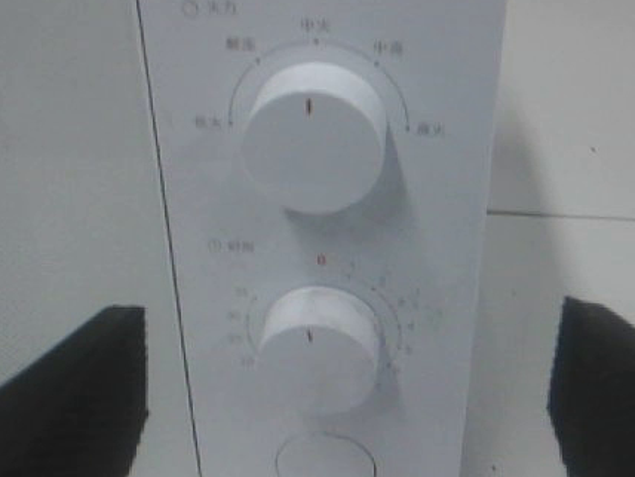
Would the hand remain short of the round button at (315, 134) following a 200mm forward move along its axis?
Answer:
No.
Along the gripper frame's vertical axis, how far is the round button at (315, 134) from where the gripper points?
Answer:
14mm up.
Give the horizontal offset in the image from the fingertips to the round button at (315, 134).
Answer:
7mm to the left.
